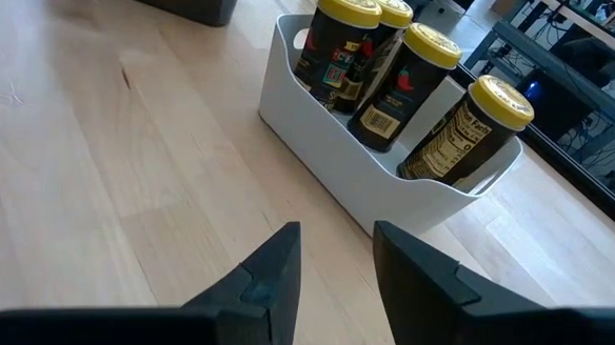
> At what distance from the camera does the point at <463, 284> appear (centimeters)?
~6.4 cm
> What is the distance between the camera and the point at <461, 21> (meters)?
~3.694 m
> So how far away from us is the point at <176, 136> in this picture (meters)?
~0.259 m
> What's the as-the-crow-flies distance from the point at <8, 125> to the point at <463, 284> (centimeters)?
~26.8 cm
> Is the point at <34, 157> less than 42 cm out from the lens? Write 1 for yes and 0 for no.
1
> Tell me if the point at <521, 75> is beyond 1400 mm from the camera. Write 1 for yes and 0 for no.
1
